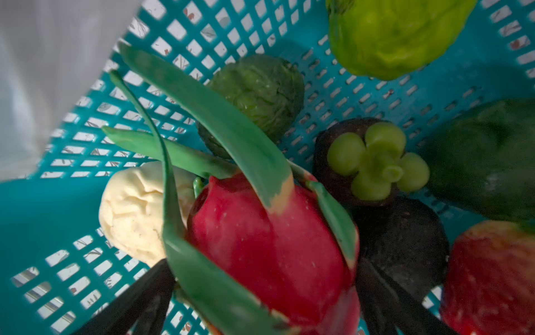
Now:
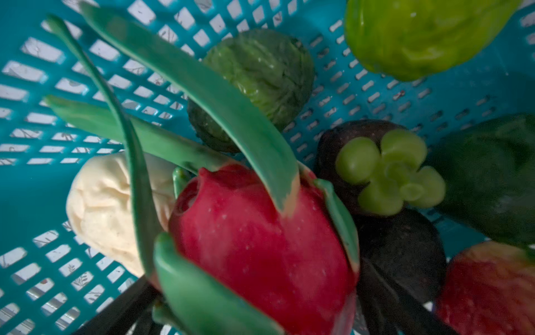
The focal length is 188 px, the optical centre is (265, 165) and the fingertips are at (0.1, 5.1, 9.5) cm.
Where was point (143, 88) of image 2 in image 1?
[162, 107]
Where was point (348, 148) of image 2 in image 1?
[336, 143]
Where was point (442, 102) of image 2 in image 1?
[430, 96]
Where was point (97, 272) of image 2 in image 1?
[125, 273]
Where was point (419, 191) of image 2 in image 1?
[399, 172]
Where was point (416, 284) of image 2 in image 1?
[420, 267]
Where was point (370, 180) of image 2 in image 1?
[358, 170]
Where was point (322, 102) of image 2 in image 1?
[318, 106]
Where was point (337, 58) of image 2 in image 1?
[328, 67]
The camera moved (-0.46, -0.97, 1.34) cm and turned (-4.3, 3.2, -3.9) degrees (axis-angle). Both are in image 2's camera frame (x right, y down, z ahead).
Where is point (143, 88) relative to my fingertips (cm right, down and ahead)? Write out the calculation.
In image 1: (162, 107)
Lens distortion: small
Without the rotation = (162, 107) rotated by (4.3, -3.2, 3.9) degrees = (150, 81)
Parallax in x = 150 − 143 = 7 px, too small to triangulate
Depth ≈ 11.3 cm
Right of the camera ≈ -7.3 cm
Down from the camera ≈ -4.3 cm
Offset = (right, down, depth) − fingertips = (-7.3, -4.3, 11.3) − (0.1, 5.1, 9.5) = (-7.4, -9.4, 1.8) cm
Between the fingers? no
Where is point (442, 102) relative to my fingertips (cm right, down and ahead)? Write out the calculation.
In image 1: (430, 96)
Lens distortion: small
Without the rotation = (430, 96) rotated by (4.3, -3.2, 3.9) degrees = (421, 94)
Parallax in x = 421 − 442 = -21 px
Pixels from centre = 421 − 265 = 156 px
Depth = (focal length × move right − pixels from centre × move ahead) ÷ parallax = (188 × (-0.46) − 156 × 1.34) ÷ (-21) = (-86.48 − 209.04) ÷ (-21) = -295.52 ÷ (-21) = 14.1 cm
Right of the camera ≈ 13.4 cm
Down from the camera ≈ -4.5 cm
Offset = (right, down, depth) − fingertips = (13.4, -4.5, 14.1) − (0.1, 5.1, 9.5) = (13.3, -9.6, 4.6) cm
Between the fingers? no
